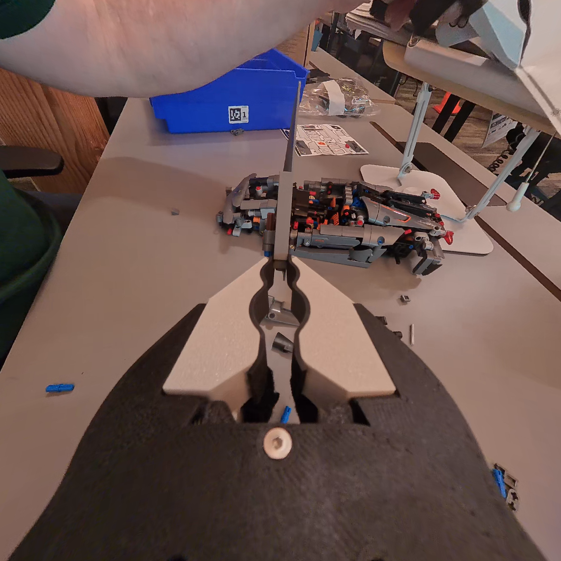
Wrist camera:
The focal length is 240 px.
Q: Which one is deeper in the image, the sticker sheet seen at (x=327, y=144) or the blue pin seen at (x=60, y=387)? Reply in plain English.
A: Between the sticker sheet seen at (x=327, y=144) and the blue pin seen at (x=60, y=387), the one that lies farther from the camera is the sticker sheet.
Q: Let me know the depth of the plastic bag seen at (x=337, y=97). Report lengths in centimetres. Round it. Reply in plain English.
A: The camera is separated from the plastic bag seen at (x=337, y=97) by 57cm.
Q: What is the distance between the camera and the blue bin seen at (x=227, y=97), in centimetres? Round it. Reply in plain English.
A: From the viewpoint of this photo, the blue bin seen at (x=227, y=97) is 43cm away.
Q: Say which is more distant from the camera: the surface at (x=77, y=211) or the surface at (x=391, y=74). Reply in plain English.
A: Given the surface at (x=77, y=211) and the surface at (x=391, y=74), the farther one from the lens is the surface at (x=391, y=74).
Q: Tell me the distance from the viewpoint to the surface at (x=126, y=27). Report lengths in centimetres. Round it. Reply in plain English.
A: Along the camera's viewing axis, the surface at (x=126, y=27) is 23cm out.
